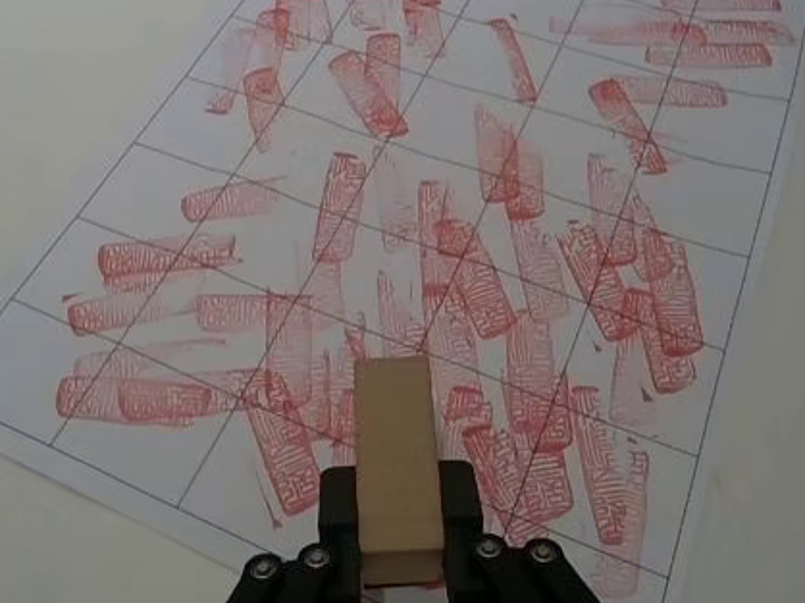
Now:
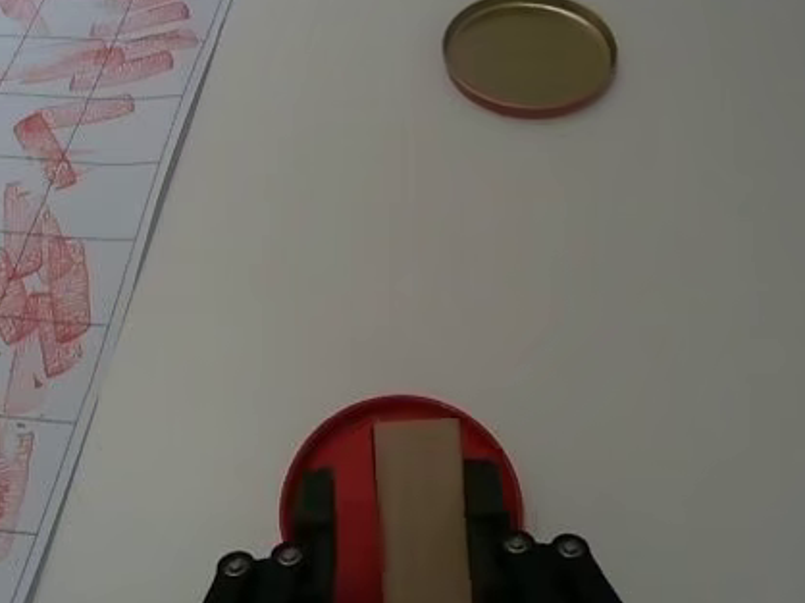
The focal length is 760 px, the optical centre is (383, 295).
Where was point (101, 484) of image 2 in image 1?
[728, 536]
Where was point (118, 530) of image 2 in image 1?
[751, 597]
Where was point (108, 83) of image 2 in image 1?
[694, 65]
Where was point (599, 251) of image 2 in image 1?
out of view
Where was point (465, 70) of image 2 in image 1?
out of view
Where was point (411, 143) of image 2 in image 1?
out of view
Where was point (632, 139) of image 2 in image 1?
out of view
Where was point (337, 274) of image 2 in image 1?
out of view
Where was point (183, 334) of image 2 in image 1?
out of view
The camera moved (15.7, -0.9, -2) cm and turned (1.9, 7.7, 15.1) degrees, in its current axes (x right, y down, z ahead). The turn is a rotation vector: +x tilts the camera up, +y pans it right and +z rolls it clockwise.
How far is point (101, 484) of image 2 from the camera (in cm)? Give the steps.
In image 1: (728, 536)
Lens distortion: small
Corrected for the turn = (728, 536) rotated by (-1.9, -7.7, -15.1) degrees = (665, 469)
Disparity in x = 665 - 101 = 564 px
Pixels from centre = 665 - 383 = 282 px
Depth = (focal length * move right - pixels from centre * move ahead) / disparity = (760 * 15.7 - 282 * (-2)) / 564 = (11932 - (-564)) / 564 = 12496 / 564 = 22.2 cm
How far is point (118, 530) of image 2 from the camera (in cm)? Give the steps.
In image 1: (751, 597)
Lens distortion: small
Corrected for the turn = (751, 597) rotated by (-1.9, -7.7, -15.1) degrees = (701, 519)
Disparity in x = 701 - 118 = 583 px
Pixels from centre = 701 - 383 = 318 px
Depth = (focal length * move right - pixels from centre * move ahead) / disparity = (760 * 15.7 - 318 * (-2)) / 583 = (11932 - (-636)) / 583 = 12568 / 583 = 21.6 cm
